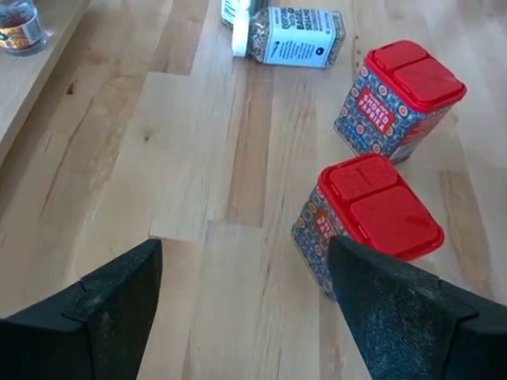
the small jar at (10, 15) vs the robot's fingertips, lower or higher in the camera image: higher
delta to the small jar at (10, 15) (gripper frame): 0.172m left, 0.097m up, 0.208m forward
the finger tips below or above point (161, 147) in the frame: below
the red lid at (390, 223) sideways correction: 0.088m right
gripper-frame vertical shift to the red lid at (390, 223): 0.023m down
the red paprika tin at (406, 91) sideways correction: 0.128m right
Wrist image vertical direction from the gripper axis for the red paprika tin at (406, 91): up
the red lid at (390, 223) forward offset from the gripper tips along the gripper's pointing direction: 0.073m
